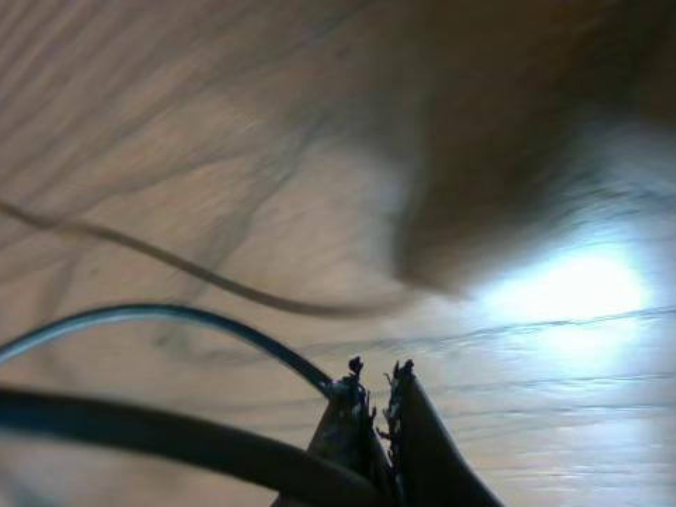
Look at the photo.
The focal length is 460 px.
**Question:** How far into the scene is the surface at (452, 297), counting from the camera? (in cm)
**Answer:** About 10.6 cm from the camera.

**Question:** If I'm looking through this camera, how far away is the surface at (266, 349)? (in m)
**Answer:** Looks like 0.146 m.

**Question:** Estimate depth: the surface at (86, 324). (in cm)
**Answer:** 18.3 cm from the camera.

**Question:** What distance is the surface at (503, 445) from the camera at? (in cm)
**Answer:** Maybe 12.8 cm.

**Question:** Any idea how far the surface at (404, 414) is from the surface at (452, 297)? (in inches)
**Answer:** Close to 1.6 in.

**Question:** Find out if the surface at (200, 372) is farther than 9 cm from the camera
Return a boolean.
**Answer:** true

